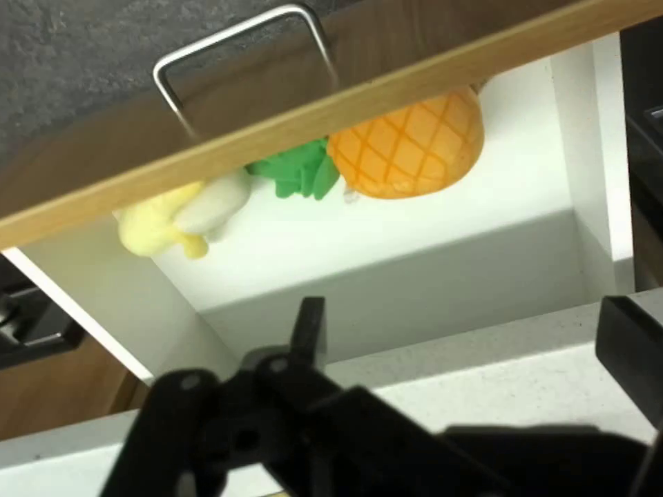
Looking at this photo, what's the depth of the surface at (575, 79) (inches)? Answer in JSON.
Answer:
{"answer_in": 11}
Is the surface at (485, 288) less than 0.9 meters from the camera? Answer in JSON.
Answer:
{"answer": true}
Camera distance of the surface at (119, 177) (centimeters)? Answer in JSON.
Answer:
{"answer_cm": 26}
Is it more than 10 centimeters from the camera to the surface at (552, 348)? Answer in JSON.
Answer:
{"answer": true}
